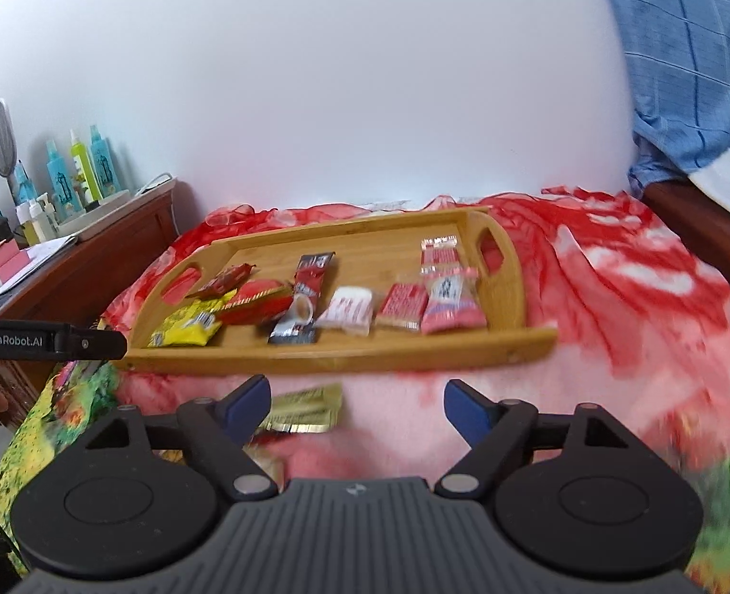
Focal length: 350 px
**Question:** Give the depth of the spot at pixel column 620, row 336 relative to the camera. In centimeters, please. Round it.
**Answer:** 22 cm

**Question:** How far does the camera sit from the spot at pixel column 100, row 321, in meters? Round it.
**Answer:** 0.43 m

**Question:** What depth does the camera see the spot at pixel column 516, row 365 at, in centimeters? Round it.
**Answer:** 23 cm

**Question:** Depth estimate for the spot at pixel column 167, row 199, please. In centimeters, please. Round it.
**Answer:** 65 cm

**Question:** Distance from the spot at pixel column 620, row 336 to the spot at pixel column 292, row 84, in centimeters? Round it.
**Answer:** 66 cm

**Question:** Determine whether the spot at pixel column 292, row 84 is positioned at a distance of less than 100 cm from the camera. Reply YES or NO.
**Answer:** YES

